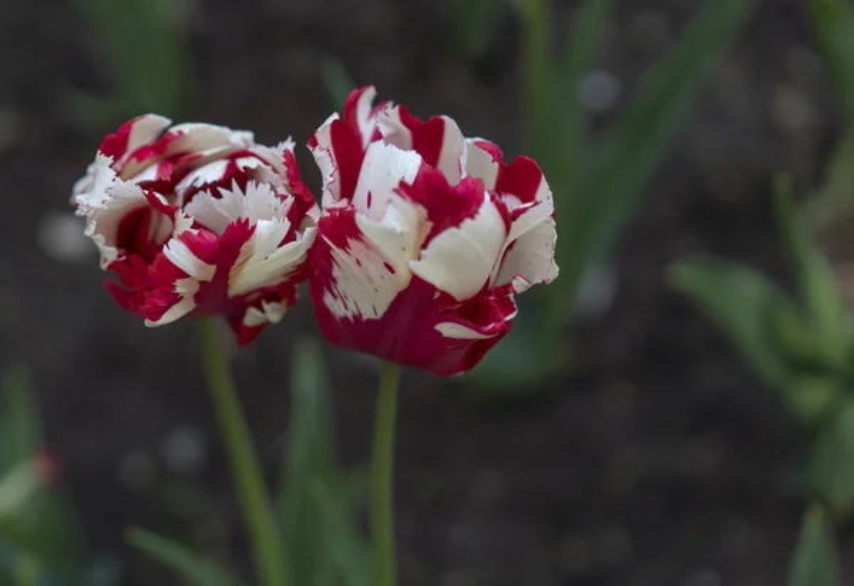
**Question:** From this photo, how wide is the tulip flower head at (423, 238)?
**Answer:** ~7.1 centimeters

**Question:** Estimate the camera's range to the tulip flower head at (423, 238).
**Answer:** ~44.6 centimeters

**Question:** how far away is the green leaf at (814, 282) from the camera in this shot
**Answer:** ~85.0 centimeters

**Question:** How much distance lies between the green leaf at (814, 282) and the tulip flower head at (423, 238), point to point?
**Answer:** ~45.1 centimeters

